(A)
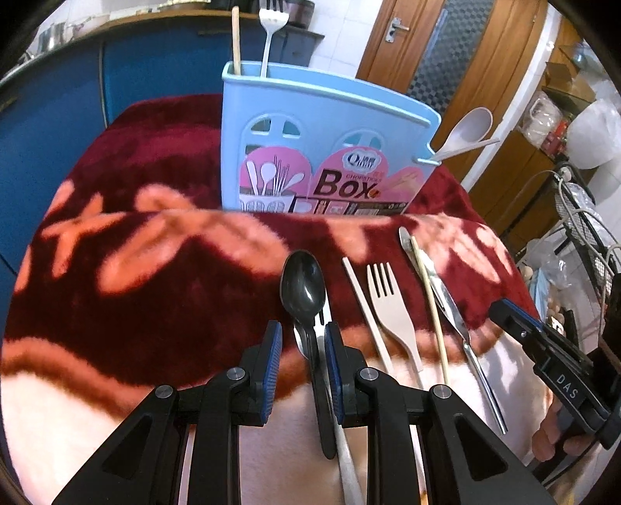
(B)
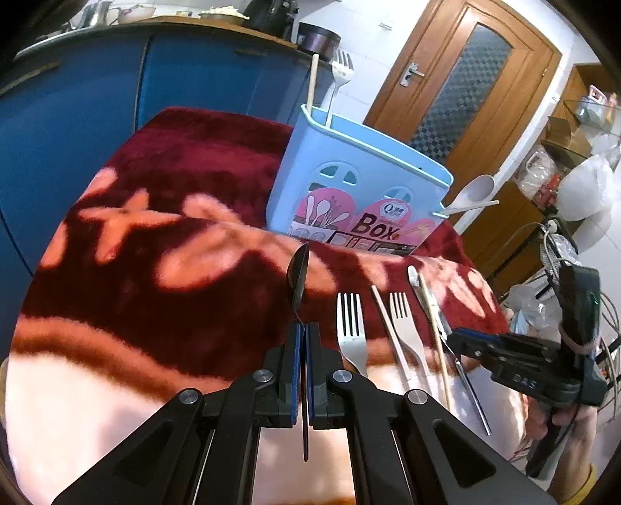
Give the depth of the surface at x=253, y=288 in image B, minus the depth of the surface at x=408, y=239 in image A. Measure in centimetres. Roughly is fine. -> -3 centimeters
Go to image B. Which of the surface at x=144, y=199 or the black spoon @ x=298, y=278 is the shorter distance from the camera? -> the black spoon @ x=298, y=278
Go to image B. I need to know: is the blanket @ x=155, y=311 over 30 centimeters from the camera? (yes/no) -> no
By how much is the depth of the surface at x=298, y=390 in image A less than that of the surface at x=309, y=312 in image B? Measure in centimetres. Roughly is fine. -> 5 centimeters
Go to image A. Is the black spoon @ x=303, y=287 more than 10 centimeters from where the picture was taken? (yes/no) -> yes
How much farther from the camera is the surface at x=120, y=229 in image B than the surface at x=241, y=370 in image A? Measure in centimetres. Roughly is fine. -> 7 centimeters
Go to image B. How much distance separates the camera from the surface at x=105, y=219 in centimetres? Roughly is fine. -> 15 centimeters
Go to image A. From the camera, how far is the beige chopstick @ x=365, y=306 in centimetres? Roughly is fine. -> 15 centimeters
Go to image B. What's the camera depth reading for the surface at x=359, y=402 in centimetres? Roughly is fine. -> 6 centimeters
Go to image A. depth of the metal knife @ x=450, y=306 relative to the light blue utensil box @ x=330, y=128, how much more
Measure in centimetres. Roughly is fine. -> 3 centimeters
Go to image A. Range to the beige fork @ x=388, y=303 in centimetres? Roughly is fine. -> 15 centimeters
